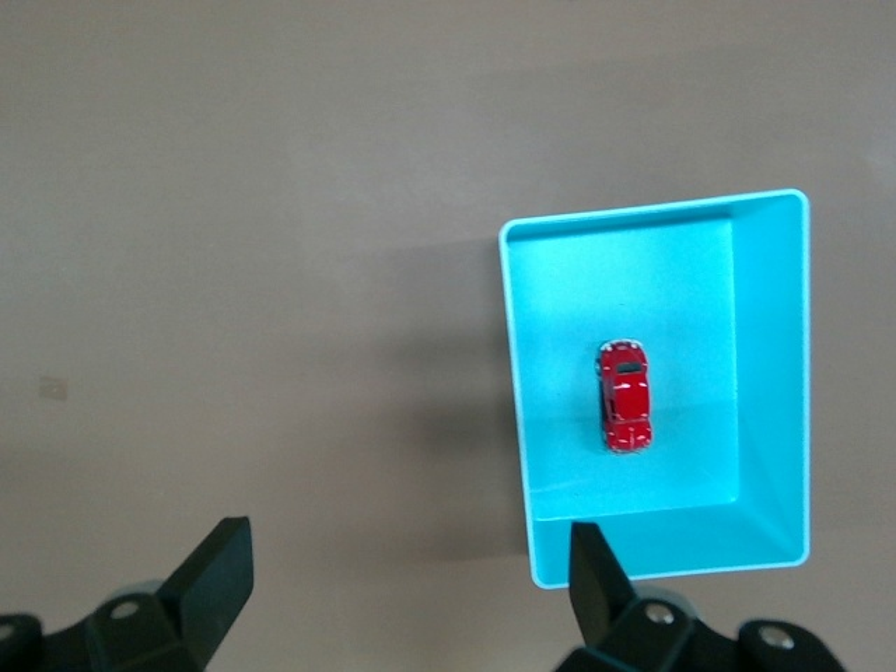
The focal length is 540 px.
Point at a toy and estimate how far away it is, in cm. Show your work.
Position in the image: (626, 427)
Edge pixels: (620, 339), (627, 451)
Span in pixels = √((627 − 620)² + (451 − 339)²) = 112 px
Real span ≈ 10.9 cm
Depth = focal length × real span ÷ span in pixels = 540 × 10.9 ÷ 112 = 52.6 cm
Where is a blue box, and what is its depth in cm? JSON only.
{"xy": [702, 280], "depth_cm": 52.5}
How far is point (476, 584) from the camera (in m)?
0.578
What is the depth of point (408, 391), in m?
0.546
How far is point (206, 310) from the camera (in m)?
0.537
